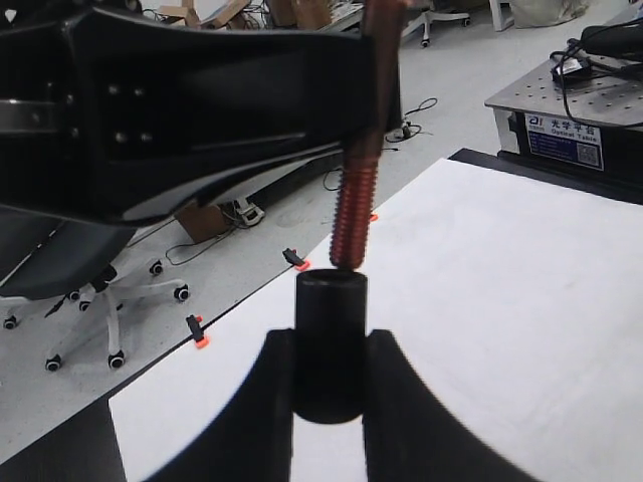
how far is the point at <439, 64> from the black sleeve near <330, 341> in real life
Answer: 2556 millimetres
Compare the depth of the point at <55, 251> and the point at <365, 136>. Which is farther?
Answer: The point at <55, 251>
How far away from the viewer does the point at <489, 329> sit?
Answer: 457 millimetres
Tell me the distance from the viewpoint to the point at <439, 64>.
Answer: 2472 millimetres
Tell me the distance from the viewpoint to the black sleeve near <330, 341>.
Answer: 108 millimetres
